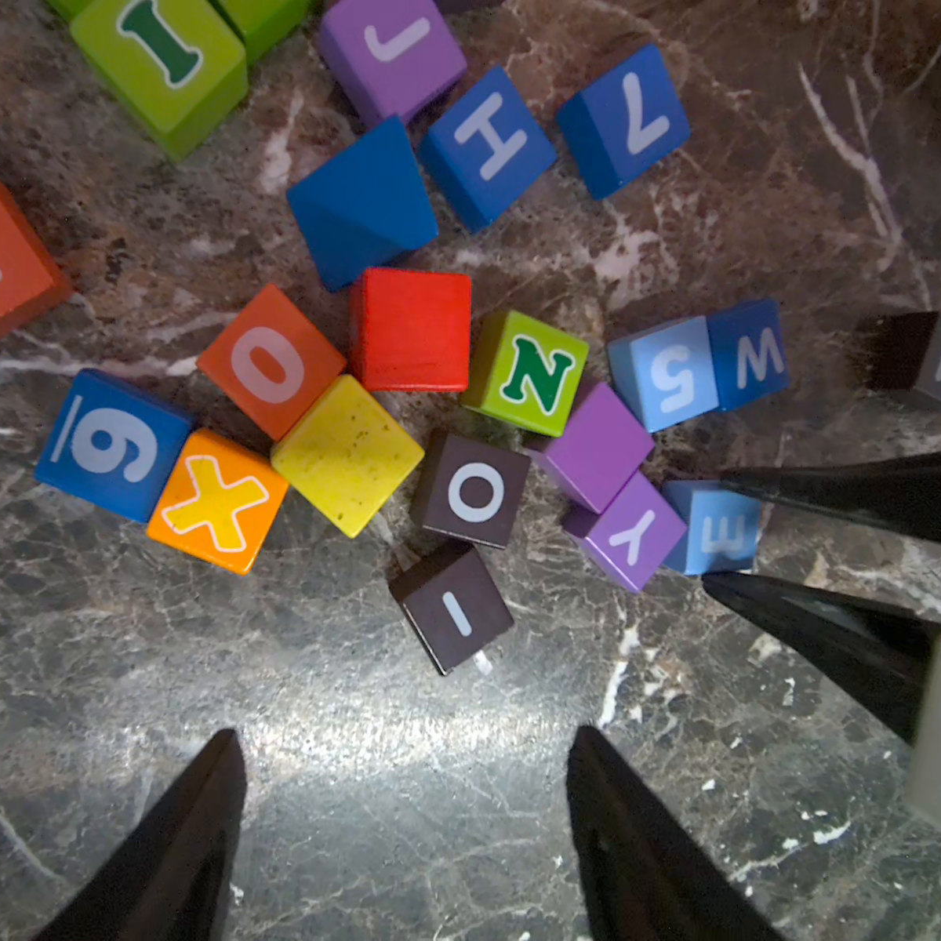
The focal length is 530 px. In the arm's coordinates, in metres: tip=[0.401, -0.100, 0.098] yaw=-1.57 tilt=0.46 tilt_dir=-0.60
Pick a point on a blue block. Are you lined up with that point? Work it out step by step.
Blue block: pixel (487, 148)
Spot straight below the gripper: (337, 598)
Error right in the picture ≈ 0.042 m
Error up in the picture ≈ 0.127 m
Picture right, in the arm's axes = (cos(yaw), sin(yaw)) = (cos(-1.57), sin(-1.57)) = (0.001, -1.000)
Picture up, in the arm's axes = (-sin(yaw), cos(yaw)) = (1.000, 0.001)
Move = error right × picture right + error up × picture up = 0.042 × (0.001, -1.000) + 0.127 × (1.000, 0.001) = (0.127, -0.042) m
Target = tip + move = (0.401, -0.100) + (0.127, -0.042) = (0.528, -0.142) m
Length of the move = √(0.127² + (-0.042)²) = 0.134 m
Lined up (within 0.02 m)? 0.134 ≥ 0.02, so no
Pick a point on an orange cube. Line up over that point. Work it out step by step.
Orange cube: pixel (267, 361)
Spot straight below the gripper: (337, 598)
Error right in the picture ≈ -0.021 m
Error up in the picture ≈ 0.070 m
Picture right, in the arm's axes = (cos(yaw), sin(yaw)) = (cos(-1.57), sin(-1.57)) = (0.001, -1.000)
Picture up, in the arm's axes = (-sin(yaw), cos(yaw)) = (1.000, 0.001)
Move = error right × picture right + error up × picture up = -0.021 × (0.001, -1.000) + 0.070 × (1.000, 0.001) = (0.070, 0.021) m
Target = tip + move = (0.401, -0.100) + (0.070, 0.021) = (0.471, -0.079) m
Length of the move = √(0.070² + 0.021²) = 0.073 m
Already lined up (within 0.02 m)? 0.073 ≥ 0.02, so no
